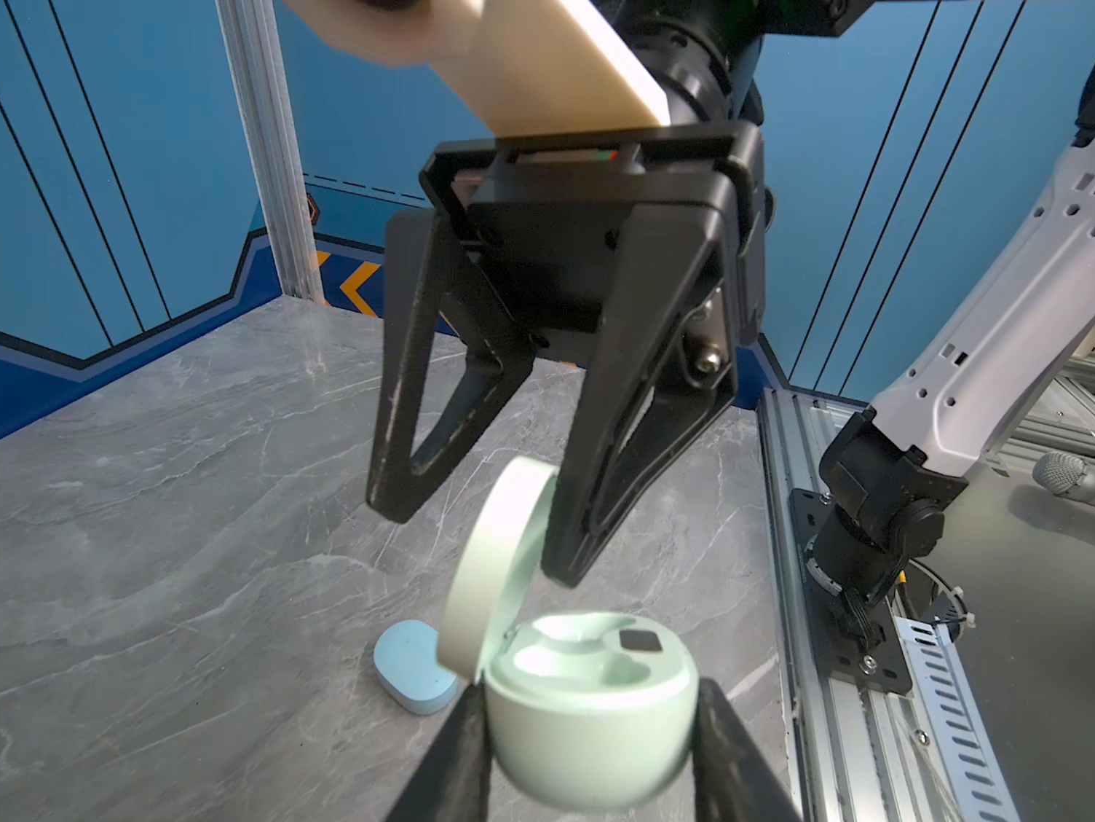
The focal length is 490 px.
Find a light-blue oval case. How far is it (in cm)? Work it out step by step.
Location: (421, 684)
Endpoints: (395, 624), (431, 713)
Size in the image = √((431 − 395)² + (713 − 624)²) = 96 px
Real size ≈ 5.9 cm
Distance from the camera = focal length × real size ÷ size in the image = 490 × 5.9 ÷ 96 = 30.1 cm
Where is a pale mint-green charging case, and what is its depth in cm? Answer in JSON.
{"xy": [591, 681], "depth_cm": 8.0}
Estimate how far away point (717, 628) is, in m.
0.394
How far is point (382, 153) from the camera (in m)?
0.660
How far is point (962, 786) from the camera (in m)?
0.326
